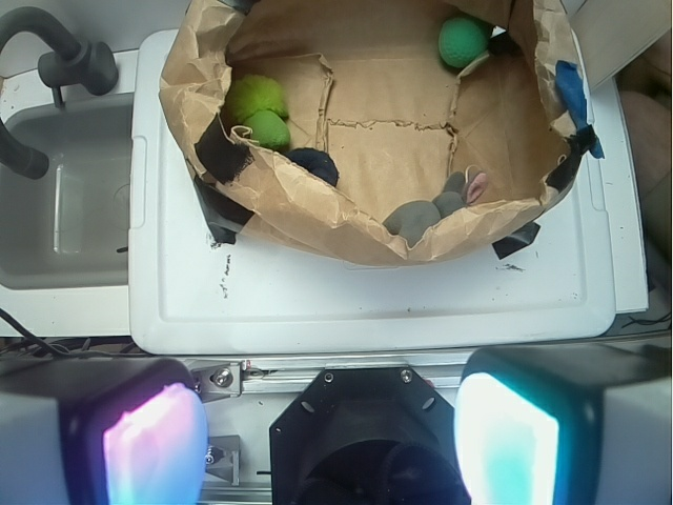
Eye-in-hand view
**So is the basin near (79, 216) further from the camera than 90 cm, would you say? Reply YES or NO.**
NO

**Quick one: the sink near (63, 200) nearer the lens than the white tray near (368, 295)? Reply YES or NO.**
NO

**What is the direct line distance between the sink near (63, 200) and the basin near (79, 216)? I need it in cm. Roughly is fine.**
3 cm

